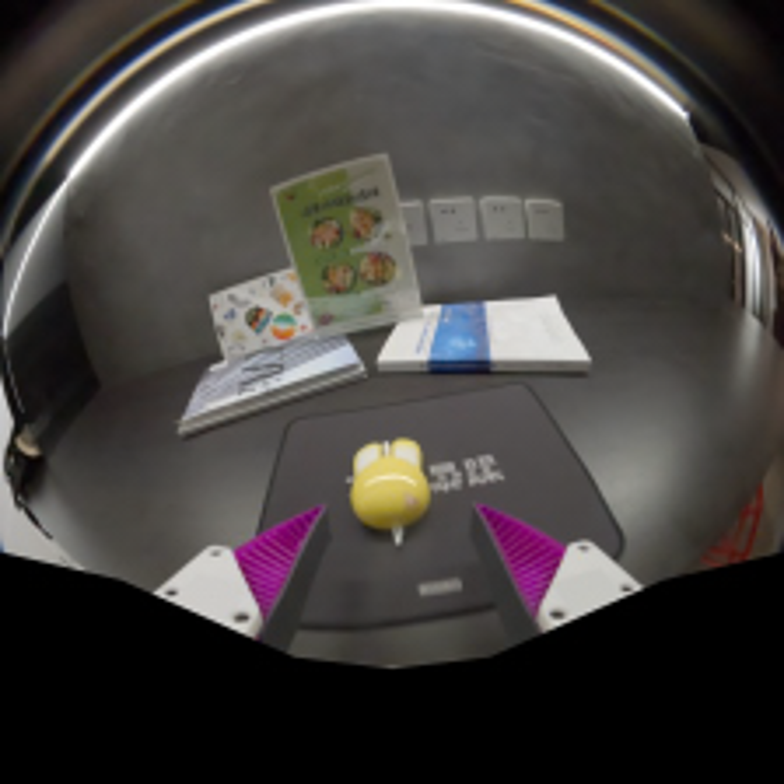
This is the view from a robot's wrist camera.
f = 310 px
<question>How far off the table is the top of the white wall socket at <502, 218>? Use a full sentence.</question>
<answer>The top of the white wall socket at <502, 218> is 0.232 m above the table.</answer>
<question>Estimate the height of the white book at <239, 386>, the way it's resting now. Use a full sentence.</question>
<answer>The white book at <239, 386> stands 0.026 m high.</answer>
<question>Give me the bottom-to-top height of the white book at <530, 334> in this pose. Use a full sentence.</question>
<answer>In this pose, the height of the white book at <530, 334> is 0.031 m.</answer>
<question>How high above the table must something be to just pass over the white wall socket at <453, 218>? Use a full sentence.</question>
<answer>Measured up from the table, the highest point of the white wall socket at <453, 218> is at 0.234 m.</answer>
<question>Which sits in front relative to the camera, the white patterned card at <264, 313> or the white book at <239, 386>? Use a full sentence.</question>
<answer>Weighing the white patterned card at <264, 313> against the white book at <239, 386> for camera distance, the nearer is the white book.</answer>
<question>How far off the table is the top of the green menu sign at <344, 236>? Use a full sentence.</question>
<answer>The top of the green menu sign at <344, 236> is 0.310 m above the table.</answer>
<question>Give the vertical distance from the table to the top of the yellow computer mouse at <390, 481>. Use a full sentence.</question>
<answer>The top of the yellow computer mouse at <390, 481> is 0.049 m above the table.</answer>
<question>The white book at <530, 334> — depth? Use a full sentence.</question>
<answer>The range from the camera to the white book at <530, 334> is 0.432 m.</answer>
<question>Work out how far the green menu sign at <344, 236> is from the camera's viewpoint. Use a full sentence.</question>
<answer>The photo places the green menu sign at <344, 236> at a depth of 0.480 m.</answer>
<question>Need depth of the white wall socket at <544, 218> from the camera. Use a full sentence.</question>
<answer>The estimated depth of the white wall socket at <544, 218> from the camera is 0.512 m.</answer>
